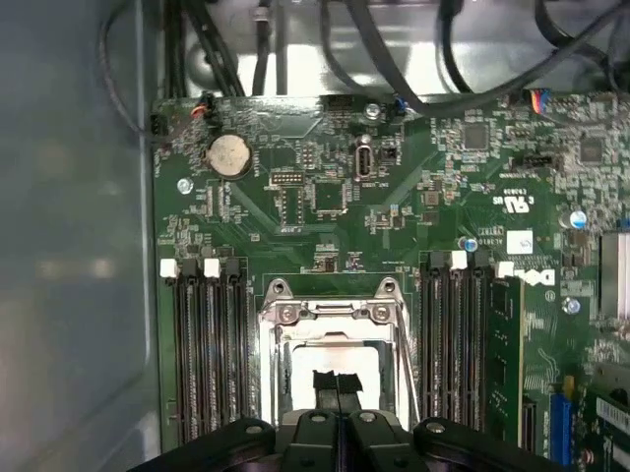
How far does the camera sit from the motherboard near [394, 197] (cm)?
around 20.0 cm

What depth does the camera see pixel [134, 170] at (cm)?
around 18.7 cm

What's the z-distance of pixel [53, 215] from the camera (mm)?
around 129 mm

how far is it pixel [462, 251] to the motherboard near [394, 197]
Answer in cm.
around 4.3 cm

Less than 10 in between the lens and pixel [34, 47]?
yes

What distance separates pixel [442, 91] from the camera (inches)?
around 8.3 in

